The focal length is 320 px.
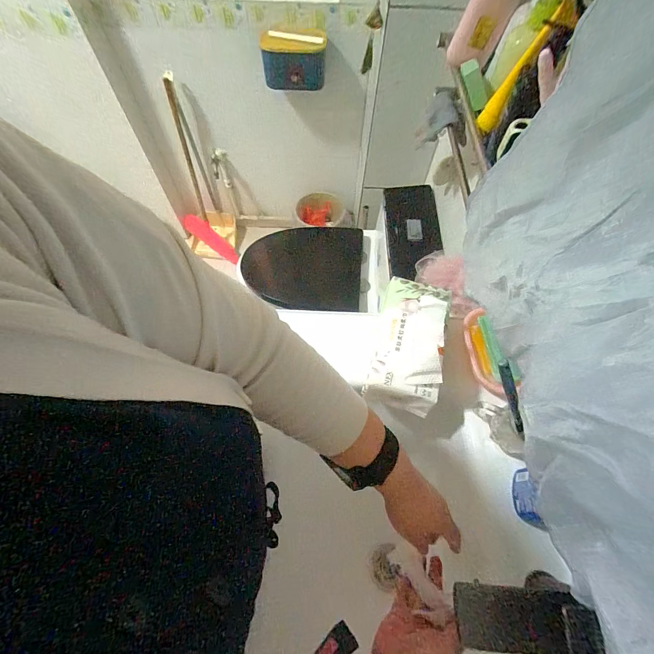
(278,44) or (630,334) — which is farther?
(278,44)

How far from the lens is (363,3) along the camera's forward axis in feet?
2.819

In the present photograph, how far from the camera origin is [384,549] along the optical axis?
1.776 feet

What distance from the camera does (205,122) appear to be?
5.284 feet

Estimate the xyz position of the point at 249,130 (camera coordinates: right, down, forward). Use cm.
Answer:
(-38.1, -96.2, 156.4)

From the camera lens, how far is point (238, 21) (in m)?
1.073

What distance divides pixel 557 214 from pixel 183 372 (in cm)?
34.7

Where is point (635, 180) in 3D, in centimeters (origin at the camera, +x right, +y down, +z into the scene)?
(21.4, -10.2, 22.2)

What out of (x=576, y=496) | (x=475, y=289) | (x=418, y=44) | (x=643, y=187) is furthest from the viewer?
(x=418, y=44)

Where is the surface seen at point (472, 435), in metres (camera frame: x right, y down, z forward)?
(0.237, 0.177, 0.520)

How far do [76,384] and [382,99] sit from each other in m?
1.371

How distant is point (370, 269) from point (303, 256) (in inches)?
10.54

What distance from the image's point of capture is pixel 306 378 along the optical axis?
327 millimetres

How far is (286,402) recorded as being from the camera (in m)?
0.316

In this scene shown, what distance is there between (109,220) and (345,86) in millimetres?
1305

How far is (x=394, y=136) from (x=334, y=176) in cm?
39.0

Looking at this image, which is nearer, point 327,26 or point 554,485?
point 554,485

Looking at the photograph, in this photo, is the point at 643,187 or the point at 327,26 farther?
the point at 327,26

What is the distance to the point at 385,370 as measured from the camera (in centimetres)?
48.1

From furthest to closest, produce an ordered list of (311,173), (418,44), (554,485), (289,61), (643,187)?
(311,173), (289,61), (418,44), (554,485), (643,187)

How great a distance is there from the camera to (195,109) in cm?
156.8

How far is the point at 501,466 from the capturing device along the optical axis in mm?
487

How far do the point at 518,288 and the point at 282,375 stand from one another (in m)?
0.284
